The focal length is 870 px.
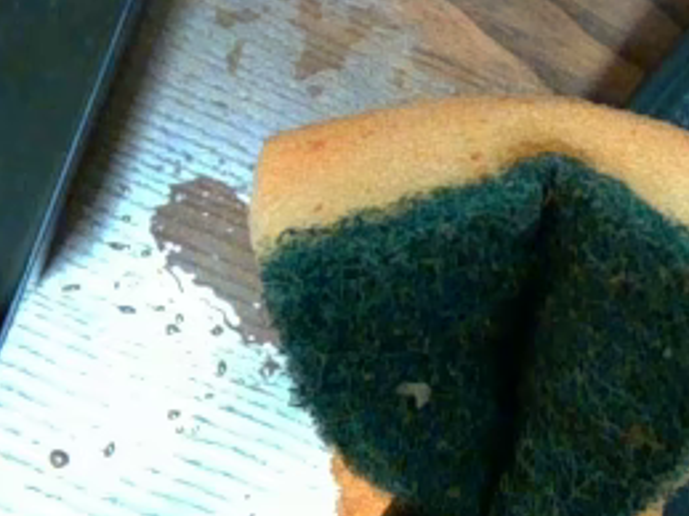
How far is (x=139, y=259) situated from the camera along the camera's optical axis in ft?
0.829

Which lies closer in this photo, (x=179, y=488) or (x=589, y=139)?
(x=589, y=139)

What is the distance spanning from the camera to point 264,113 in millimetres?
240

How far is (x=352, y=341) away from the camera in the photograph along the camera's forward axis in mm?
78

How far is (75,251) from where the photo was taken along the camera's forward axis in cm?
25.3

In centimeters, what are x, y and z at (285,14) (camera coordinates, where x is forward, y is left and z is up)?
(23.2, 1.5, 6.5)

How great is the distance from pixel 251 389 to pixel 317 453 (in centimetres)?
2.8

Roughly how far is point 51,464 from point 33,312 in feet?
0.151

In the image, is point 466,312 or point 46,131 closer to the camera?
point 466,312

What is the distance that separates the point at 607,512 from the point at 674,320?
0.018m

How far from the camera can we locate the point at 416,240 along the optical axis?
3.00 inches

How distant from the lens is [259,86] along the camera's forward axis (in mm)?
238

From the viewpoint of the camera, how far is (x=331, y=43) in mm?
234

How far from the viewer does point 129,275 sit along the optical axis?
25.4 cm

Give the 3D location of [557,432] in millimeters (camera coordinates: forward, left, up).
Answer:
(76, -19, -16)

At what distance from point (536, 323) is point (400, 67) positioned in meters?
0.166

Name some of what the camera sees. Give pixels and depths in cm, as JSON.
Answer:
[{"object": "yellow-and-green sponge", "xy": [533, 325], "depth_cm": 7.9}]

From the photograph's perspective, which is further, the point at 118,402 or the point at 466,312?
the point at 118,402
